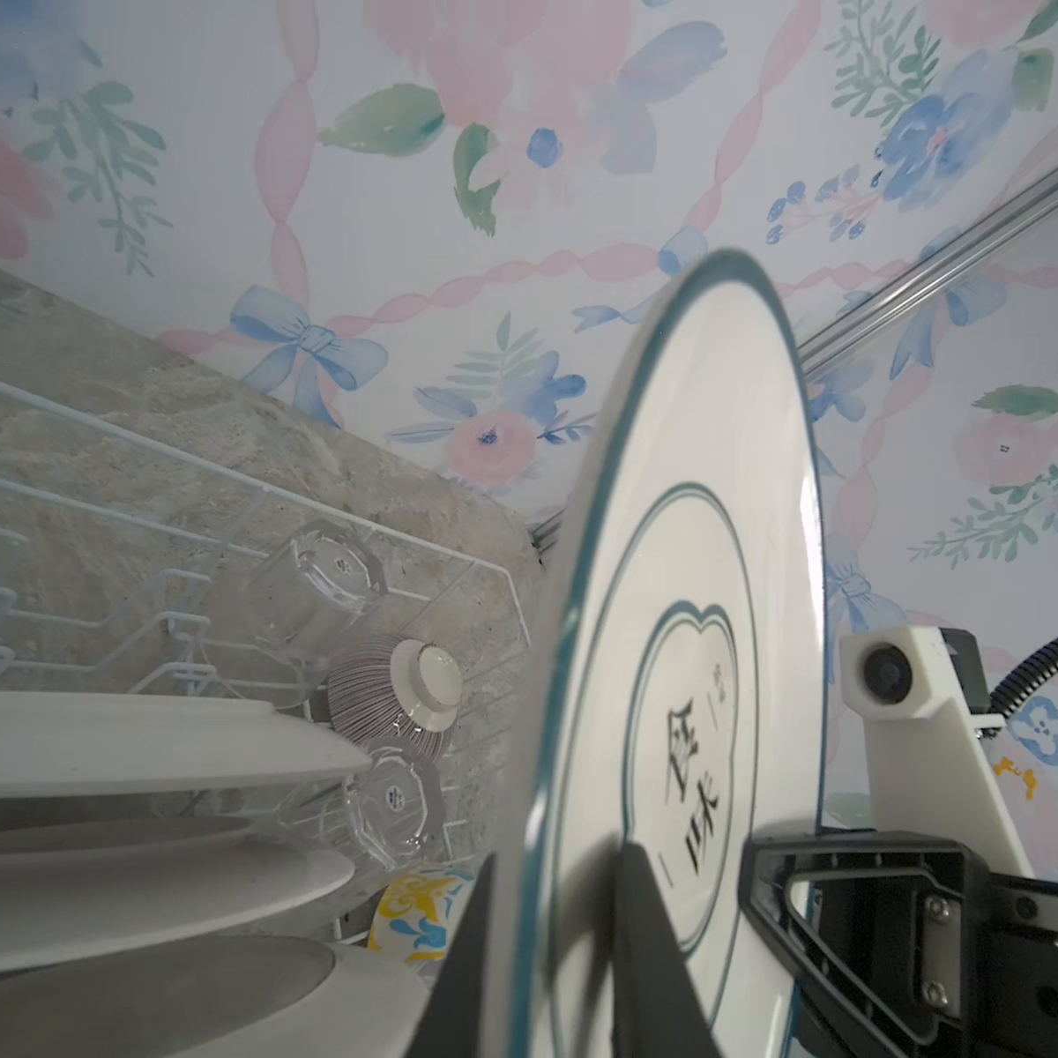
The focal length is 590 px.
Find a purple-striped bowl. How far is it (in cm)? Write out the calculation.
Location: (393, 698)
Endpoints: (324, 679), (459, 705)
Size in the image = √((459 - 324)² + (705 - 679)²) = 137 px
Physical size ≈ 9.9 cm
Depth = focal length × physical size / size in the image = 590 × 9.9 / 137 = 42.6 cm
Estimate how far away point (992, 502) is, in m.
0.689
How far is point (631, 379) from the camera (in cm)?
8.7
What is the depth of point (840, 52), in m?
0.504
